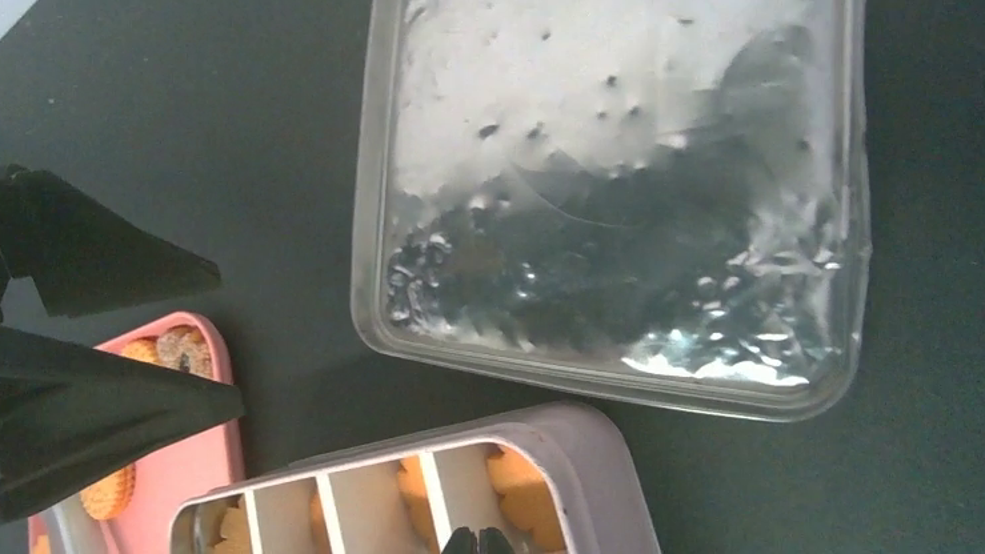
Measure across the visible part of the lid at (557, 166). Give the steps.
Actual size ≈ 19.6 cm
Edge pixels: (359, 166), (863, 166)
Size in pixels = 863 − 359 = 504 px
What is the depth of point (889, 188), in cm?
16.3
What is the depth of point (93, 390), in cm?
17.2
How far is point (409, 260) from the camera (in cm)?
25.2
